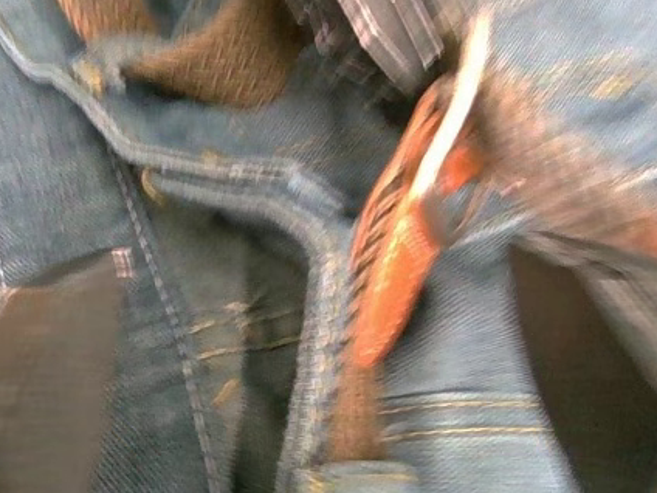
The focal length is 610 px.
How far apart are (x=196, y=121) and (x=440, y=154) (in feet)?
0.269

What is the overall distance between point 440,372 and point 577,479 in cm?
7.4

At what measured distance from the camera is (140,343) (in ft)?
0.495

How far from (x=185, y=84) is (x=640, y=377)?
14.4 cm

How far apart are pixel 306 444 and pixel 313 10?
91 mm

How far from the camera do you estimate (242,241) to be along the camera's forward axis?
160mm

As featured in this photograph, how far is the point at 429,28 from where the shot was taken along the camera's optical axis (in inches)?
5.15

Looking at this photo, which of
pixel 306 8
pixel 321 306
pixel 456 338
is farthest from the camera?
pixel 456 338

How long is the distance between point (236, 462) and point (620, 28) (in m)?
0.187

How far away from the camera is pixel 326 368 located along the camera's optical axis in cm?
10.6

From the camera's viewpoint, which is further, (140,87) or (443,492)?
(140,87)

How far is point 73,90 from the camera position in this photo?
0.173 meters

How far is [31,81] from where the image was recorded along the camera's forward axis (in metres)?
0.182

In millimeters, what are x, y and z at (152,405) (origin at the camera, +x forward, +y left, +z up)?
(144, 42, -38)

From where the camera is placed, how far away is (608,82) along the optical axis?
20.3 cm

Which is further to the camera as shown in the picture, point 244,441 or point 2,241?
point 2,241

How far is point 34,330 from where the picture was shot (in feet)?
0.230

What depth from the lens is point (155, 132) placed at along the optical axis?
17.0 cm

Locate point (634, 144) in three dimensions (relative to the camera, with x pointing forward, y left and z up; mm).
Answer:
(194, -94, 31)

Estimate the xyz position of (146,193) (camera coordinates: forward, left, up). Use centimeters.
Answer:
(16.8, 5.1, 1.5)

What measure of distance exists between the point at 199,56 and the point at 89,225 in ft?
0.185

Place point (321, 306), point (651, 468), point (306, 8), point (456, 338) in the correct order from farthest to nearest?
1. point (456, 338)
2. point (306, 8)
3. point (321, 306)
4. point (651, 468)
